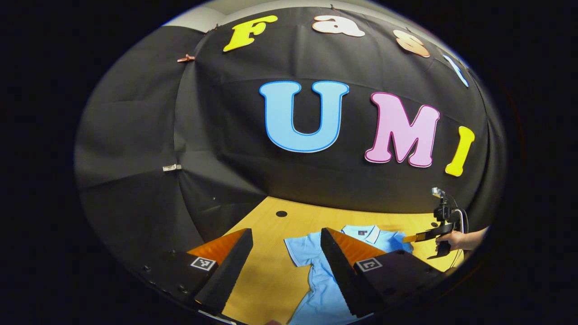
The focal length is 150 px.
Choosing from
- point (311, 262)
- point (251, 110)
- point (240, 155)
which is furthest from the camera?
point (240, 155)

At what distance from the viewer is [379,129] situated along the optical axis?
45.5 centimetres

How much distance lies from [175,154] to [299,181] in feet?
2.23

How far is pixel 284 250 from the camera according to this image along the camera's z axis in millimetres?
410

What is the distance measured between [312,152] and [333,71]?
15.11 inches

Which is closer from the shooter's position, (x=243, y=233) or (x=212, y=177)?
(x=243, y=233)

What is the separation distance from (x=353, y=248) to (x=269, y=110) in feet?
1.87

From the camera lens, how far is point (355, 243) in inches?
3.91

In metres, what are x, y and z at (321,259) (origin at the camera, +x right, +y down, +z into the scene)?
(0.104, 0.337, 0.355)

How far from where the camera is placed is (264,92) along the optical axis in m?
0.52

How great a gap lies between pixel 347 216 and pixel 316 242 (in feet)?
0.80

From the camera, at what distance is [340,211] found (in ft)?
2.15

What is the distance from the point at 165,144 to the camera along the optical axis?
544 millimetres

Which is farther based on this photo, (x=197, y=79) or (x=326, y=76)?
(x=197, y=79)

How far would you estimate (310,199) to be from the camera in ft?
2.32

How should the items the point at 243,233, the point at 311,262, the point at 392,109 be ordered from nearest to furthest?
the point at 243,233 → the point at 311,262 → the point at 392,109

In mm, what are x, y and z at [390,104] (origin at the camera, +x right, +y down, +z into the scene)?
(389, -264, 399)

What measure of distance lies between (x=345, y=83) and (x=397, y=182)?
0.53 meters

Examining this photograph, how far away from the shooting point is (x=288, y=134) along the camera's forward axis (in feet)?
1.82

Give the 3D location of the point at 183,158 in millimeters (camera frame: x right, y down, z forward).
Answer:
(-571, -40, 633)

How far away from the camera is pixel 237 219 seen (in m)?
0.76

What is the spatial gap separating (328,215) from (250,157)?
485 mm
